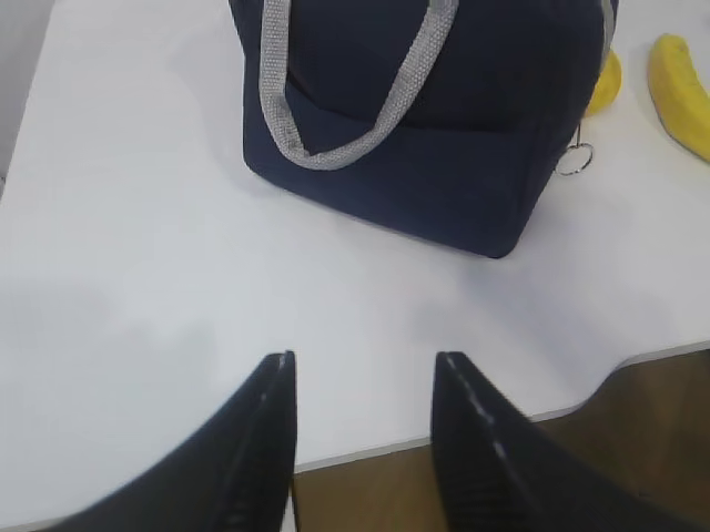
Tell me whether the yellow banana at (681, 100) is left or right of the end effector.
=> right
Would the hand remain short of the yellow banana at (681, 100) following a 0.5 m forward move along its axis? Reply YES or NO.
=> NO.
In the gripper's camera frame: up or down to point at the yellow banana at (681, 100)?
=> up
